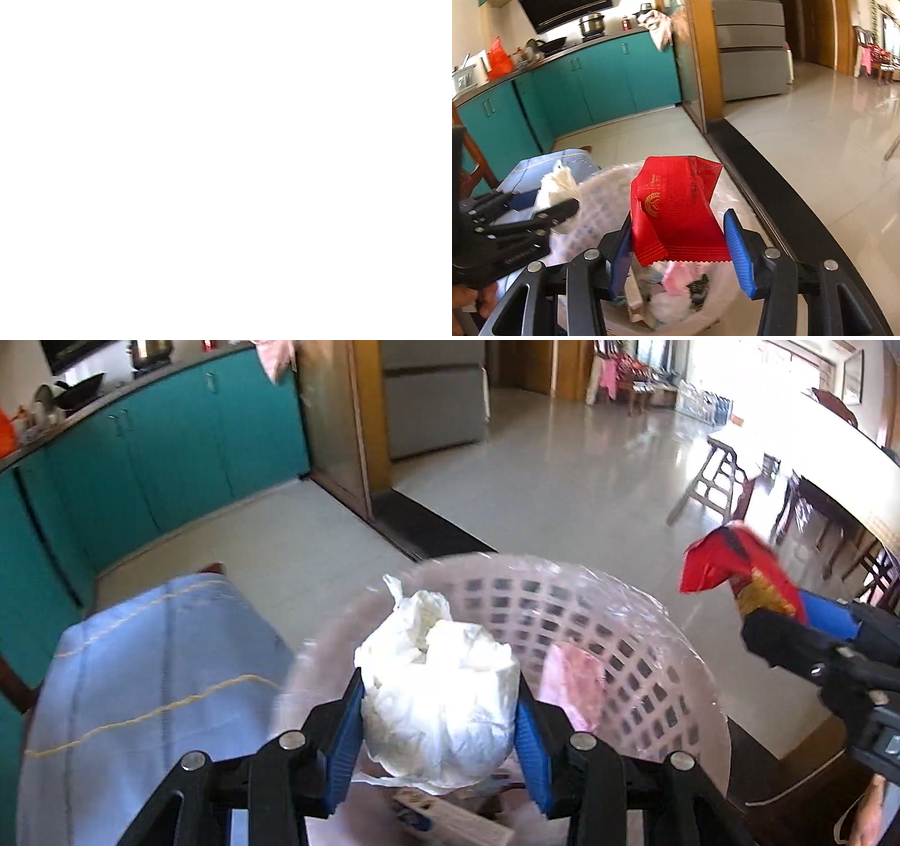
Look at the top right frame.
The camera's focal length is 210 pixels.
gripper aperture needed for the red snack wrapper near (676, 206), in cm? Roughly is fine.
4 centimetres wide.
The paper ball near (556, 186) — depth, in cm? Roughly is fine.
Roughly 18 centimetres.
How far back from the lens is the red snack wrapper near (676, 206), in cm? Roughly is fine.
Around 11 centimetres.
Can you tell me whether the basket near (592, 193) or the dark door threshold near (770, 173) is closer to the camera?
The basket, I think.
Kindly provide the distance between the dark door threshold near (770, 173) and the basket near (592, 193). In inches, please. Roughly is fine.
The distance is about 34 inches.
